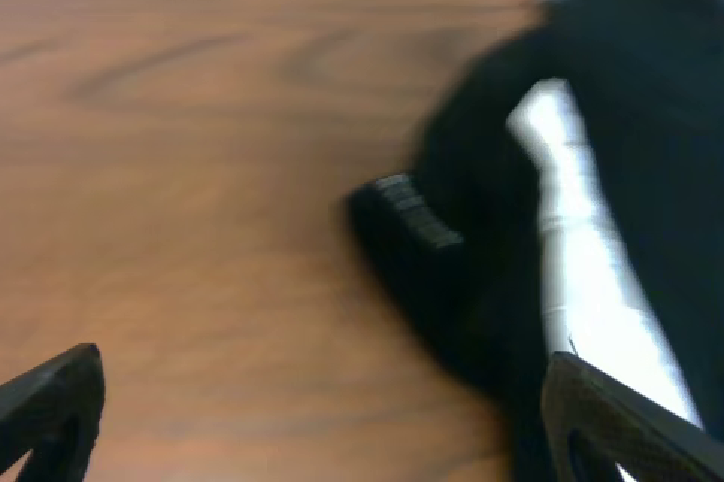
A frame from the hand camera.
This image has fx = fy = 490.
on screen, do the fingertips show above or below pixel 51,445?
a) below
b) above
b) above
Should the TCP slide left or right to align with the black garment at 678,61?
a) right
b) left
a) right
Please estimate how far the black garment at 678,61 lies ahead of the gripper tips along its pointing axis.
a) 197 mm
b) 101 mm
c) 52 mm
a) 197 mm
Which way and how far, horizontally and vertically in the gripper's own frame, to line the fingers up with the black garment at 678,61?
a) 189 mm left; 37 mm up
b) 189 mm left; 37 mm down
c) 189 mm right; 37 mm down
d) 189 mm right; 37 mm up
d) 189 mm right; 37 mm up
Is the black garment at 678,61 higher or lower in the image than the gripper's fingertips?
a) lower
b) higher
b) higher
